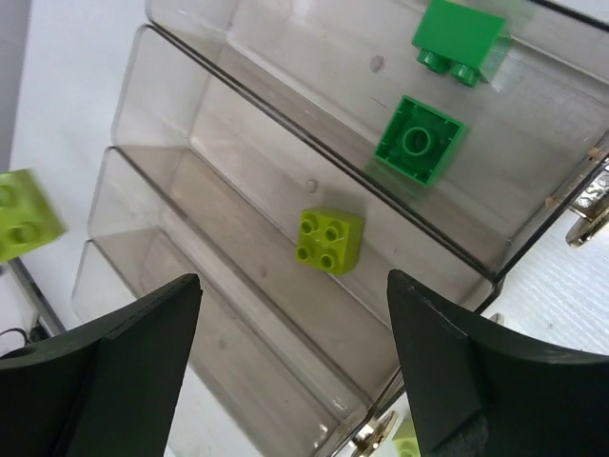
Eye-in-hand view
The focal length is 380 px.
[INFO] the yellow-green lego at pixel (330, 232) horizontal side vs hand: Right
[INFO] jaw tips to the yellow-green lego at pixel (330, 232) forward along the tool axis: 0.051 m
